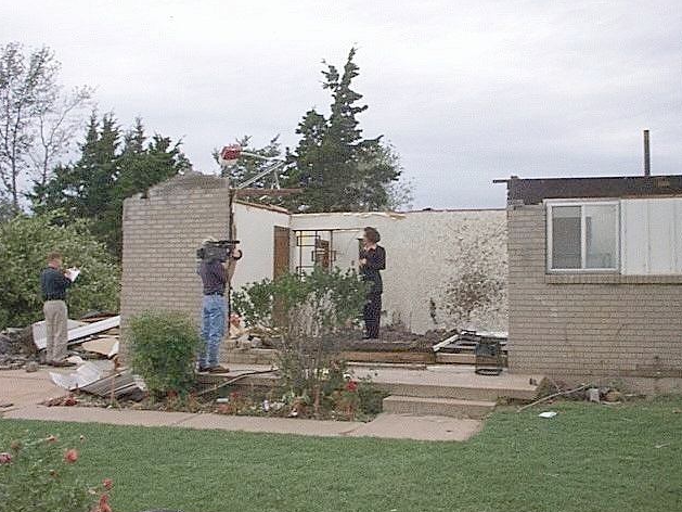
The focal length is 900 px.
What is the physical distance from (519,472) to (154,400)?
523 cm

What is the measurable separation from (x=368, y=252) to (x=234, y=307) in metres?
3.74

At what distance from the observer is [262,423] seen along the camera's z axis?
9.07m

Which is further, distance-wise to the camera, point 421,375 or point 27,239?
point 27,239

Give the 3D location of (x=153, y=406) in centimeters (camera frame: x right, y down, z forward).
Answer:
(-213, 170, 1021)

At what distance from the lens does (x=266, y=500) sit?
19.2ft

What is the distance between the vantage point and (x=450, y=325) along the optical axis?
16922 mm

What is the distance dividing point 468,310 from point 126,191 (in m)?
18.2

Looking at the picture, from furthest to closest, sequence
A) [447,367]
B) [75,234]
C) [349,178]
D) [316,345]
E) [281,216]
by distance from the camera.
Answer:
[349,178]
[75,234]
[281,216]
[447,367]
[316,345]

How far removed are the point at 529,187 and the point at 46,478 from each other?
823cm

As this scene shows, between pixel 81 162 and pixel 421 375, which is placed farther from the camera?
pixel 81 162

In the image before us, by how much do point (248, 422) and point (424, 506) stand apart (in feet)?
12.4

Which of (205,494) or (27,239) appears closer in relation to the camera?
(205,494)

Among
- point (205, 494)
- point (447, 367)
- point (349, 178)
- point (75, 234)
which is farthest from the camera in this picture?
point (349, 178)

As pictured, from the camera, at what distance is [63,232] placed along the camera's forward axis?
798 inches

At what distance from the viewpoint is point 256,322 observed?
9.70 meters

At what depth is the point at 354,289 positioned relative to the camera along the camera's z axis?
31.2ft

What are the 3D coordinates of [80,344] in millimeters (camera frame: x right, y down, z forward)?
(-4615, 1567, 15980)

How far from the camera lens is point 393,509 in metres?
5.58

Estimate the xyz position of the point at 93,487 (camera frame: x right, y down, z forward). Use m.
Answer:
(-1.68, 1.57, 6.11)

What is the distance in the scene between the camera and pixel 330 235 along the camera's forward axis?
1748cm

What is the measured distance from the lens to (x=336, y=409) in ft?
31.4

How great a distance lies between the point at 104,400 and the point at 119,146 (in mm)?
28910
